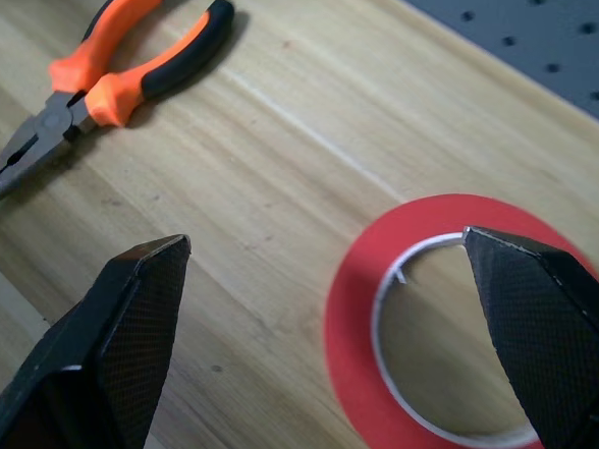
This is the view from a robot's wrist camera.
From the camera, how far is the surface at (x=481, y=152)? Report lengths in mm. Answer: 190 mm
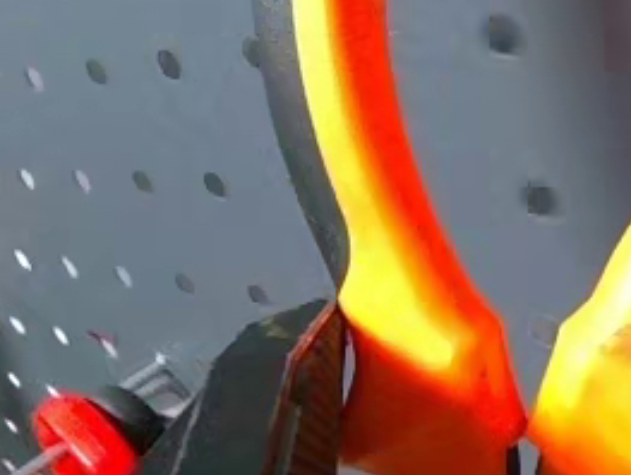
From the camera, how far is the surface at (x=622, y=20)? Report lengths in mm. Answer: 121 mm
